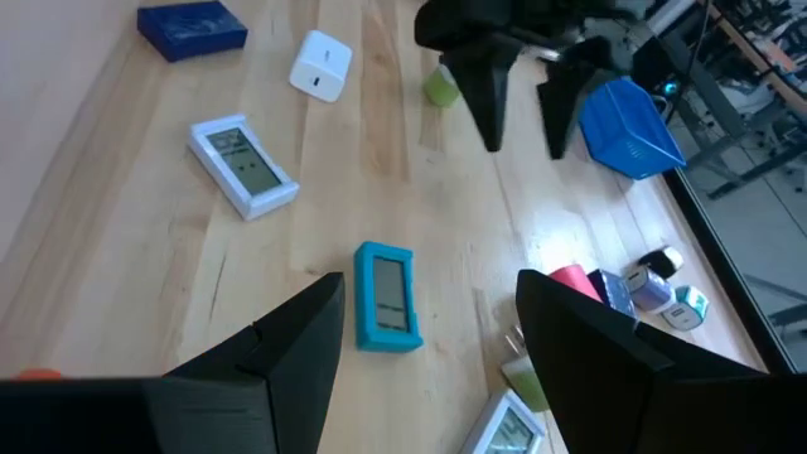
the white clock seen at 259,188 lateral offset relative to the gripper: Left 9.3 centimetres.
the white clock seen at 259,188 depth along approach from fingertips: 13.3 centimetres.
